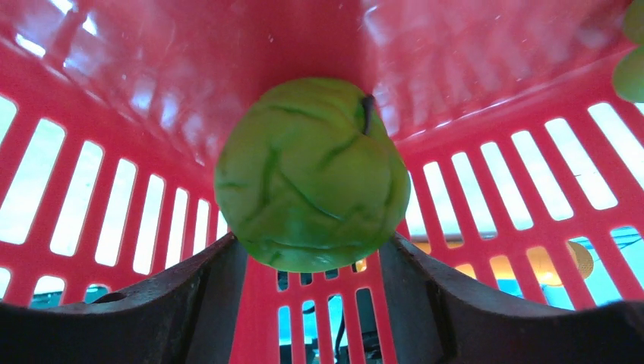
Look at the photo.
The round green pear-like toy fruit near <311, 177> is approximately 6.2 cm in width.
Relative to the camera, the round green pear-like toy fruit near <311, 177> sits at a depth of 9.8 cm.
